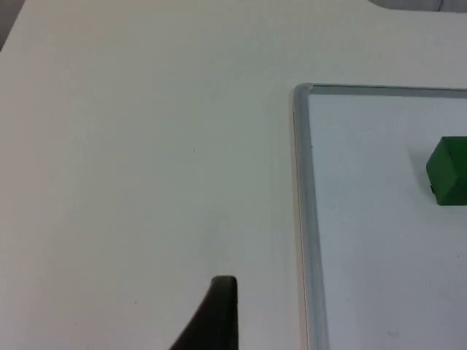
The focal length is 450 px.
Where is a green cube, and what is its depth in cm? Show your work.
Pixel: (449, 170)
Endpoints: (446, 136), (446, 205)
Span in pixels = 205 - 136 = 69 px
Physical span ~ 6.7 cm
Depth = focal length * physical span / span in pixels = 450 * 6.7 / 69 = 43.7 cm
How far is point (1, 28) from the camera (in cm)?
71.5
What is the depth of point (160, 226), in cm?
42.8
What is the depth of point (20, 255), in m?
0.40
